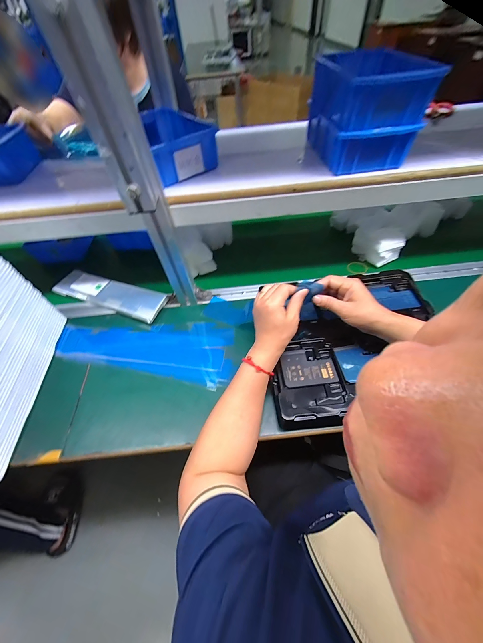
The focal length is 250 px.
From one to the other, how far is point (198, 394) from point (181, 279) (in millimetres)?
234

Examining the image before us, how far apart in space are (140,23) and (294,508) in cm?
95.8

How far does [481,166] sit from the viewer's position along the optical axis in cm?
42.3

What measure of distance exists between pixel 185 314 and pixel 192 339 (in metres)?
0.07

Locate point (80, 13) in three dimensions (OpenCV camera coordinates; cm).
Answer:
(-13.6, -26.2, 20.9)

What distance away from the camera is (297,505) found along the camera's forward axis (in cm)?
45.9

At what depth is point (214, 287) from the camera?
2.031 feet

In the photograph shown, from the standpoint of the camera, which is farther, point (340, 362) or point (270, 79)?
point (270, 79)

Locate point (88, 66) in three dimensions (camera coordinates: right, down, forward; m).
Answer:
(-0.143, -0.240, 0.232)

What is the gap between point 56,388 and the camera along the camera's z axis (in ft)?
1.55

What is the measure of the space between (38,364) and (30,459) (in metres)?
0.17

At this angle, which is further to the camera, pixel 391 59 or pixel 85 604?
pixel 85 604

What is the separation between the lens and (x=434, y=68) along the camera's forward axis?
0.33m

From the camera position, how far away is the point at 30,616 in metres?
0.82

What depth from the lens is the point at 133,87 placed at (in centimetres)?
87.5

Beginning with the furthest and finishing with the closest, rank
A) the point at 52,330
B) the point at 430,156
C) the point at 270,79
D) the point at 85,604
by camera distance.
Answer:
the point at 270,79, the point at 85,604, the point at 52,330, the point at 430,156

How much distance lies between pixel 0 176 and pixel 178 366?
0.49 m

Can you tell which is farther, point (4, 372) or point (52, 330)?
point (52, 330)

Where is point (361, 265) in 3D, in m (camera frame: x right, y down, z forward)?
(0.301, -0.141, 0.618)

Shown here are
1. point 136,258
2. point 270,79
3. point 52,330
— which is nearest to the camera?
point 52,330

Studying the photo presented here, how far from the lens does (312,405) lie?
39.0cm

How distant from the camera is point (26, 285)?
1.551ft

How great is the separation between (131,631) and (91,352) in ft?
3.44
